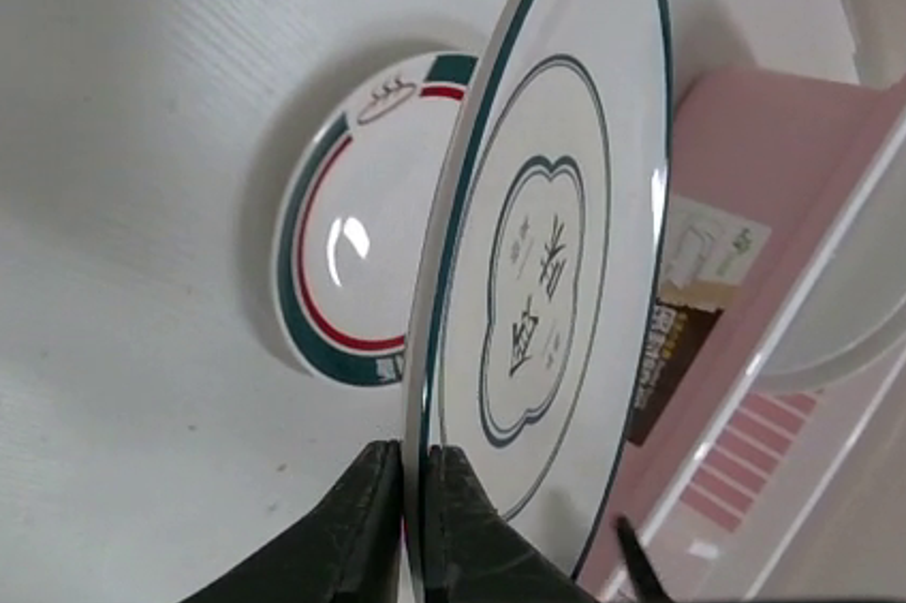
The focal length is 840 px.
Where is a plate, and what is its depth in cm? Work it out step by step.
Location: (360, 195)
Edges: (321, 374), (393, 64)
Span in the image = √((393 - 321)² + (374 - 64)²) = 318 px
True span ≈ 15.2 cm
Distance from the camera = focal length × true span / span in the image = 840 × 15.2 / 318 = 40.2 cm
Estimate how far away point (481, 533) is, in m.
0.099
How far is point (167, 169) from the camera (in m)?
0.331
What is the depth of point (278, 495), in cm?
46.7
